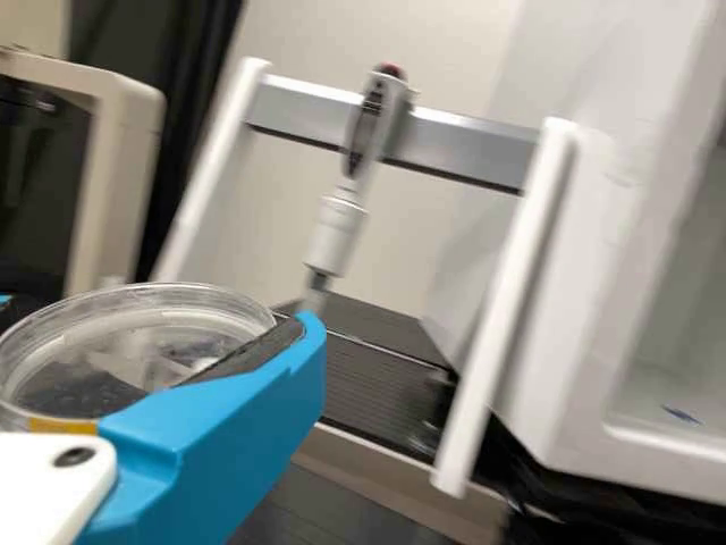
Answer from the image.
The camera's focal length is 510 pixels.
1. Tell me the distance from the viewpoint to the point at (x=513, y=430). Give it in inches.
14.3 inches
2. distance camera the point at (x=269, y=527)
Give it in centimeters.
28.1 centimeters
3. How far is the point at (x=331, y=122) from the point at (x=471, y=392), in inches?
9.6 inches
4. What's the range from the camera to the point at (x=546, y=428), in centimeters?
33.0 centimeters
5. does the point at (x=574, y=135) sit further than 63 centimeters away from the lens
No
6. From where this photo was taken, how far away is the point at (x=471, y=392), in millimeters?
360 millimeters
